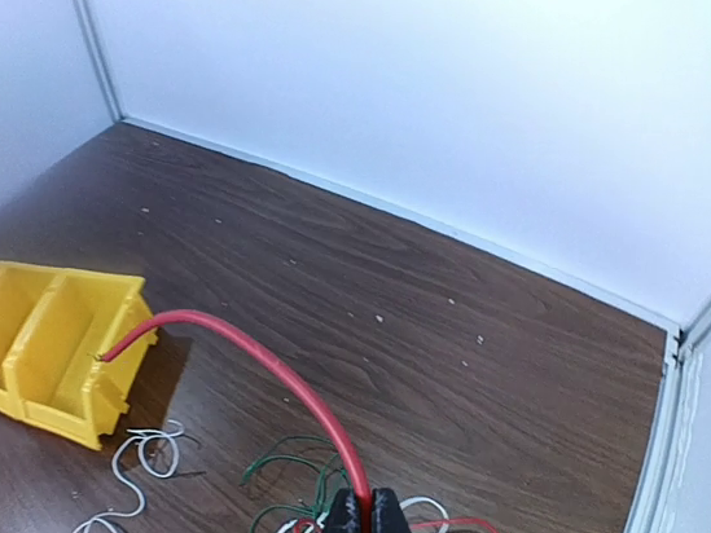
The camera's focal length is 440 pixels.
> How far does the camera sit from the spot at pixel column 244, row 418? No need to be exact. Answer in a sentence.
From the lens, the spot at pixel column 244, row 418 is about 40 centimeters away.
> The spot at pixel column 74, row 241 nearer to the lens than the spot at pixel column 51, row 124? True or false?
true
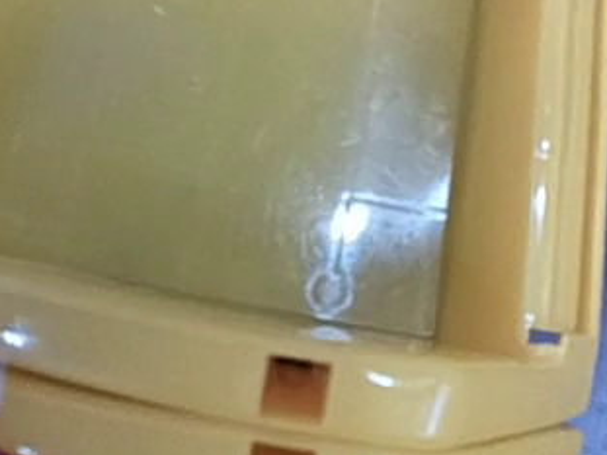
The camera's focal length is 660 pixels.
> How far does the camera sit from the spot at pixel column 198, row 22? No need to be exact. Answer in a sentence.
From the lens, the spot at pixel column 198, row 22 is about 15 centimeters away.
> The spot at pixel column 12, row 403 nearer to the lens than the spot at pixel column 102, row 278? True or false?
true
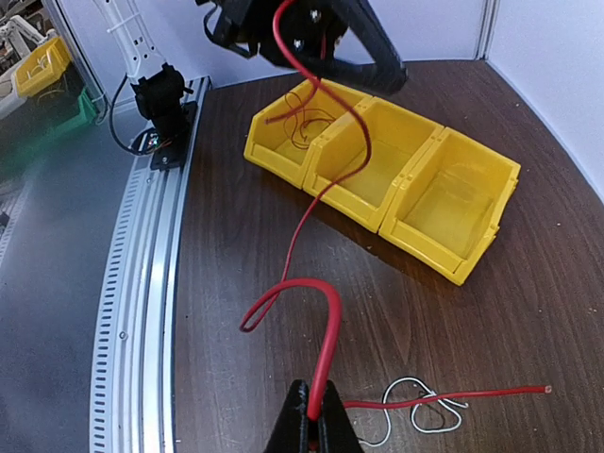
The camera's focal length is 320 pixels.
> How far does the camera sit from the spot at pixel column 246, row 338? No need to be exact. Answer in a sentence.
From the lens, the spot at pixel column 246, row 338 is about 35 centimeters away.
> The spot at pixel column 413, row 22 nearer to the lens than the spot at pixel column 102, row 354? True or false?
false
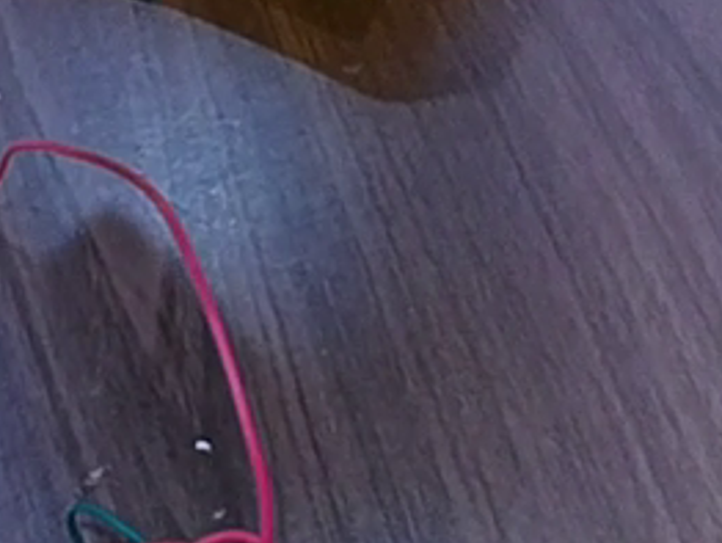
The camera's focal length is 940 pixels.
> How far does the camera sit from the spot at pixel column 114, row 180? No need to be exact. Answer in a sentence.
From the lens, the spot at pixel column 114, row 180 is about 23 centimeters away.
> The spot at pixel column 279, row 78 nearer to the lens than the spot at pixel column 519, row 511? True or false?
false
